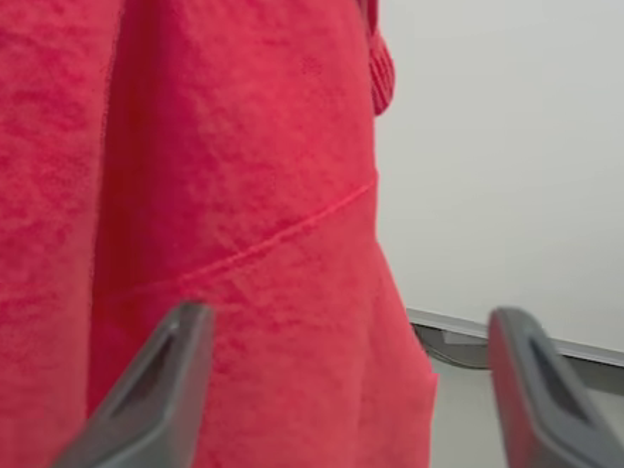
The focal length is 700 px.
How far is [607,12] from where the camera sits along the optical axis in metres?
0.601

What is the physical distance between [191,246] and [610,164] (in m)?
0.634

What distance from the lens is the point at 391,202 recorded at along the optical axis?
0.755m

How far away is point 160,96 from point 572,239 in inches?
26.50

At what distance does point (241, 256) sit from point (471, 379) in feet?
2.506

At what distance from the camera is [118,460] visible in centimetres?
7.6

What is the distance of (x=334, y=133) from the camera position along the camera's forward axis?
0.121m

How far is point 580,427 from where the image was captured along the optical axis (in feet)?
0.240

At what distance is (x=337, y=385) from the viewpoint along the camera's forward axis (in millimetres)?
131

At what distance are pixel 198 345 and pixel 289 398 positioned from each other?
0.114 feet

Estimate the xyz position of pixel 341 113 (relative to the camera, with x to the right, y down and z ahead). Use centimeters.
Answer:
(0.5, -2.1, 12.2)

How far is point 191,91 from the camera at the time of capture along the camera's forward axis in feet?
0.359

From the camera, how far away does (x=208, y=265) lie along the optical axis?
0.116 meters

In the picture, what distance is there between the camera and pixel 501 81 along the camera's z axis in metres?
0.659

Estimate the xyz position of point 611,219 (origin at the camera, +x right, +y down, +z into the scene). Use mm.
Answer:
(306, -15, 691)

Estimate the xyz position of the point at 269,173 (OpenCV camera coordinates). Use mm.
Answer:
(-7, -10, 115)
